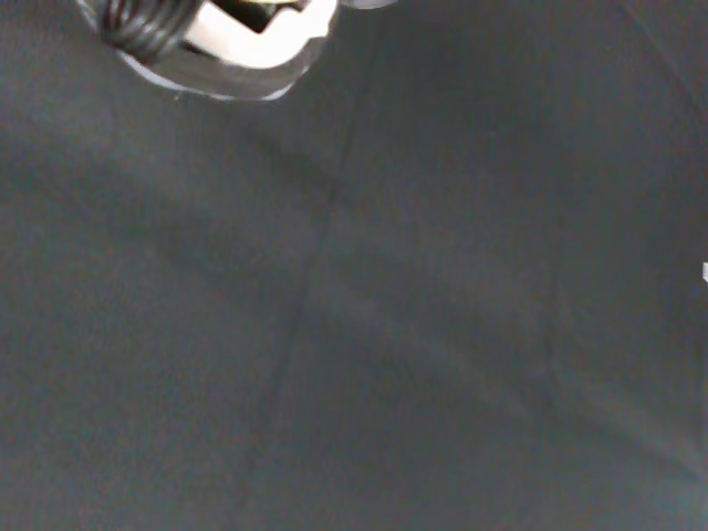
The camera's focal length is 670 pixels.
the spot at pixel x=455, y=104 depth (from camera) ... 0.469 m
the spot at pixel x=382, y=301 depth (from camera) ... 0.397 m
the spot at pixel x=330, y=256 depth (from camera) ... 0.377 m
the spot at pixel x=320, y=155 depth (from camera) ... 0.383 m
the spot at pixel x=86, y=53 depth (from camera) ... 0.304 m
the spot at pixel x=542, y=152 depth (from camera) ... 0.531 m
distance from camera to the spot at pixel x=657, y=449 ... 0.573 m
